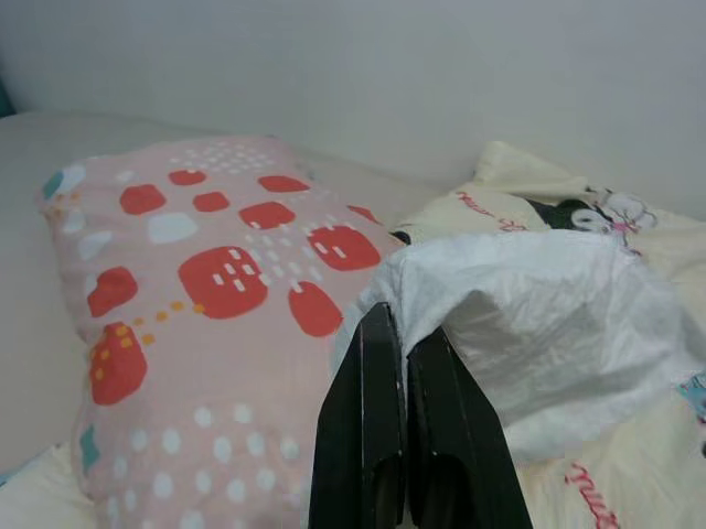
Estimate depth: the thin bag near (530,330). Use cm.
Maybe 10.0 centimeters.
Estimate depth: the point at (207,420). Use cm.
Maybe 30.0 centimeters.
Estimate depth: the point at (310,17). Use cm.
Maybe 80.9 centimeters.
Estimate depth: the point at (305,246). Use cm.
Maybe 43.0 centimeters.
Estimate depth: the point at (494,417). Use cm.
Maybe 7.1 centimeters.
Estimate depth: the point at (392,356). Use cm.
Maybe 8.0 centimeters.
